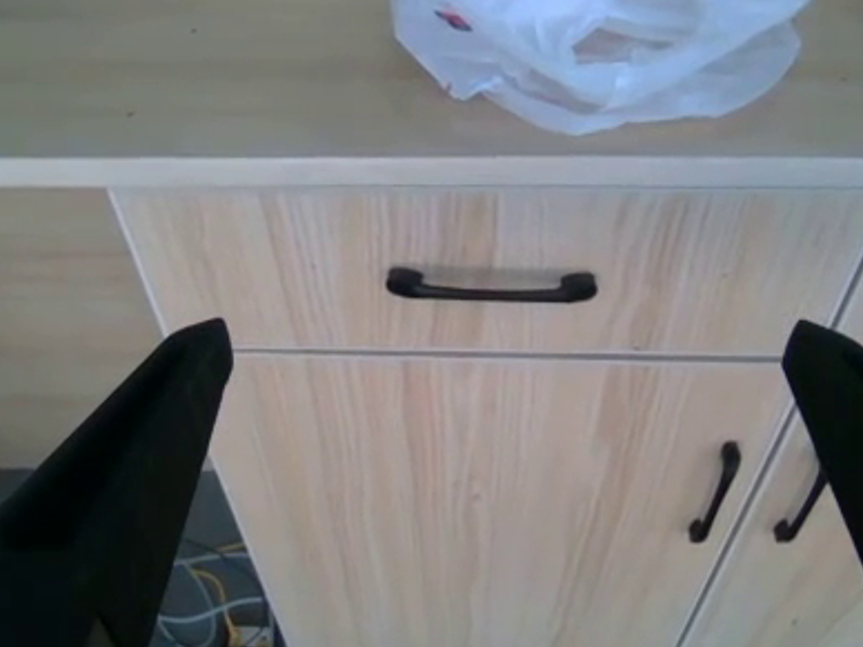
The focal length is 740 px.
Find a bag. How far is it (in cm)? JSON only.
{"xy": [597, 43], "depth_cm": 36.9}
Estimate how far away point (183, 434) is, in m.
0.11
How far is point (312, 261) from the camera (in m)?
0.43
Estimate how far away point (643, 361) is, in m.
0.49
